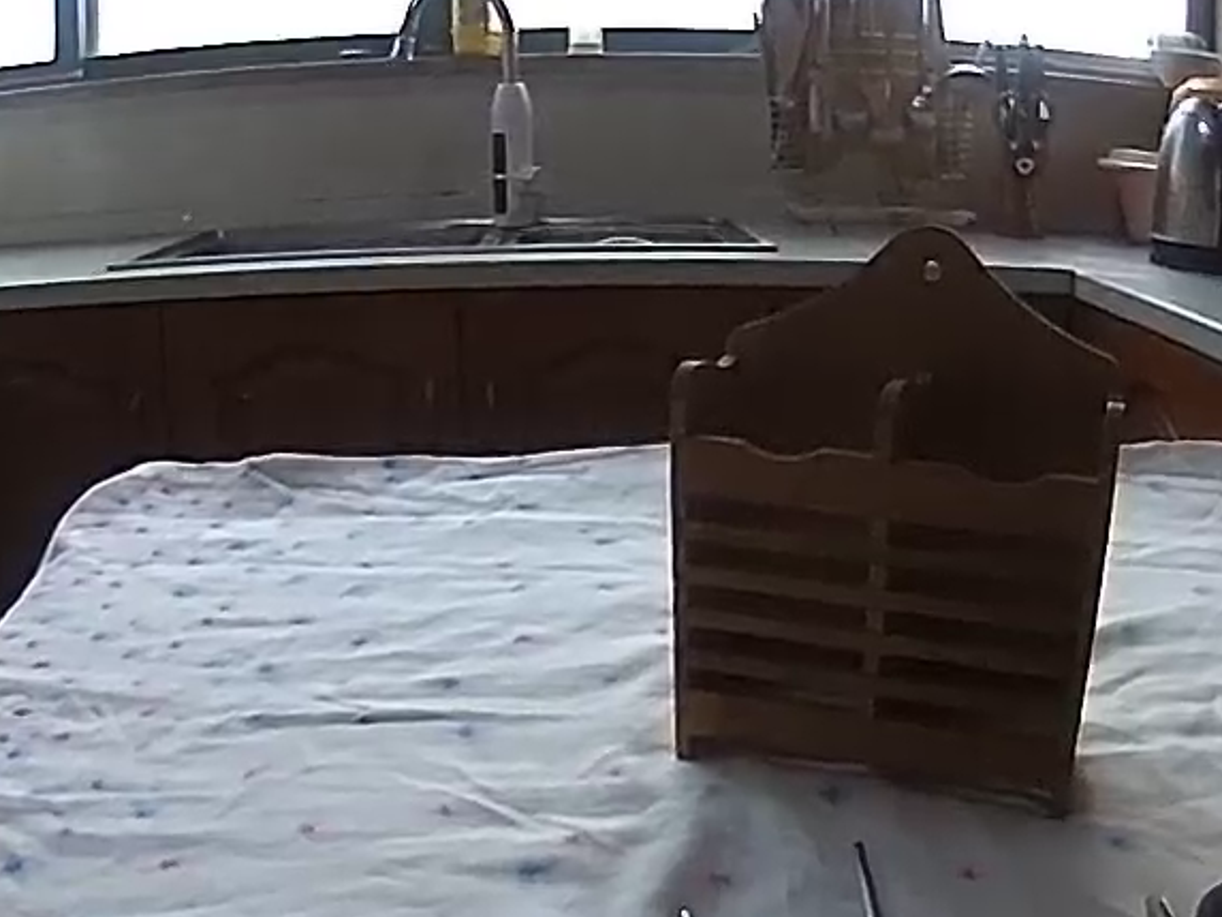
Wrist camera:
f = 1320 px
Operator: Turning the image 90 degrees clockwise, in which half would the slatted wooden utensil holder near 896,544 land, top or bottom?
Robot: bottom
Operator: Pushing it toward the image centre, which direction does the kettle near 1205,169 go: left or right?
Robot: left
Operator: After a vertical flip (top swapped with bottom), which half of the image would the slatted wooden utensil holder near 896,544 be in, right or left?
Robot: right
